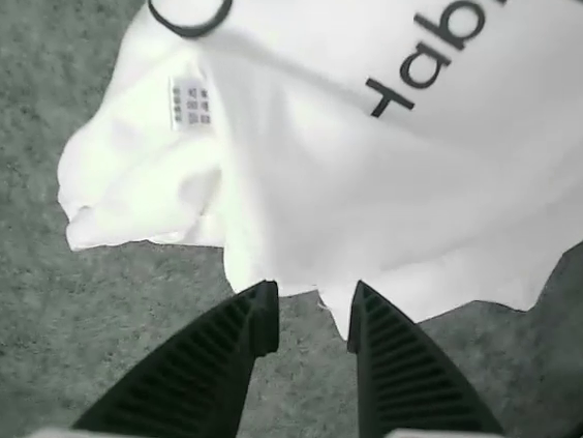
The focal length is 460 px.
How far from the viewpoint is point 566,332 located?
197 mm

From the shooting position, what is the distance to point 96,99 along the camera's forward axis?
17.2 centimetres

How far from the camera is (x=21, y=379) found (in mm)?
216

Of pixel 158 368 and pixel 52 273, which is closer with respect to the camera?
pixel 158 368

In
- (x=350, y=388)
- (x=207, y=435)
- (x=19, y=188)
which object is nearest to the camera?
(x=207, y=435)

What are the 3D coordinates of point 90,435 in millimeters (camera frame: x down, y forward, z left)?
(35, 76, 32)

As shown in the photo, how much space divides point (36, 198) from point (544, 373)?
0.226m

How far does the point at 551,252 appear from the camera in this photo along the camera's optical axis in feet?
0.571

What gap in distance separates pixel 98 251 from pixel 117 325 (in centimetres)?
3.5

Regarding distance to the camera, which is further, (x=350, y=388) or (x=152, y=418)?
(x=350, y=388)

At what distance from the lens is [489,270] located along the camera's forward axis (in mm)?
177

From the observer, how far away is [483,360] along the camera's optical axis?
0.204 metres

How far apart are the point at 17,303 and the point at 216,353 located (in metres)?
0.143

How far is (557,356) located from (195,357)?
0.569 ft

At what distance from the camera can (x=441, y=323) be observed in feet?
0.650

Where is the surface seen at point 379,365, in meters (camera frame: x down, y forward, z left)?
(0.031, 0.097, -0.019)

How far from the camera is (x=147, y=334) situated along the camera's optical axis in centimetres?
20.6

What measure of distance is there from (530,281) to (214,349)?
134 millimetres

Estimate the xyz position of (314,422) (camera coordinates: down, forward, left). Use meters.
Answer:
(0.096, 0.219, -0.011)

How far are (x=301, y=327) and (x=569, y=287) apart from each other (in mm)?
113

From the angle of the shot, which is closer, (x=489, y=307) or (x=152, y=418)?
(x=152, y=418)

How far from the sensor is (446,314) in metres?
0.197

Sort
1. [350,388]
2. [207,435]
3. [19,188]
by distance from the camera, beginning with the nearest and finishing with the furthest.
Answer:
[207,435]
[19,188]
[350,388]
